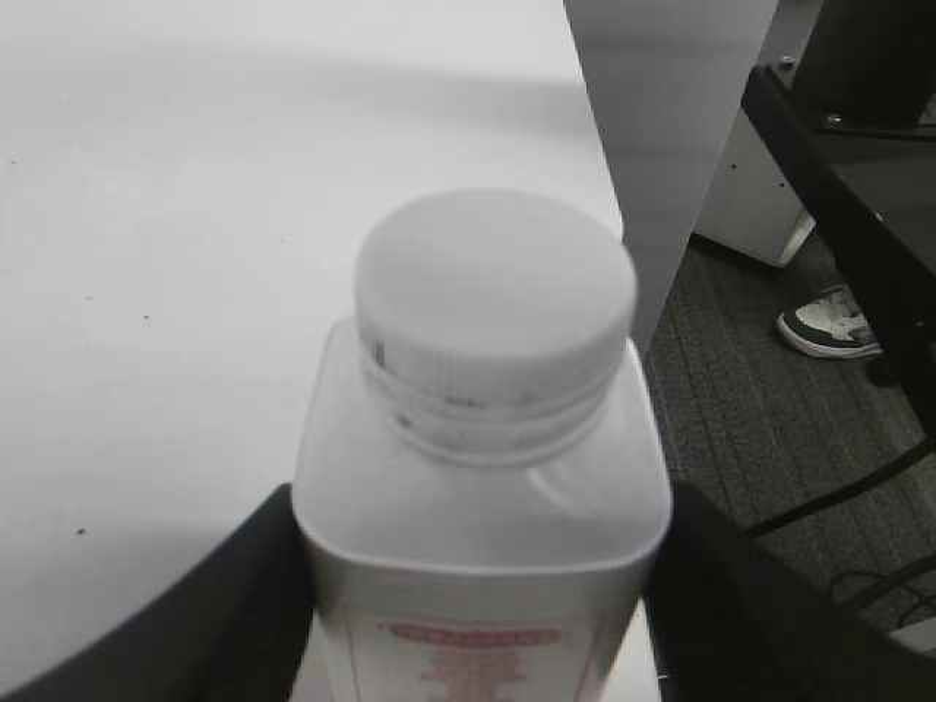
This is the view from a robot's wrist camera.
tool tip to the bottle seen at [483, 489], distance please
~24 mm
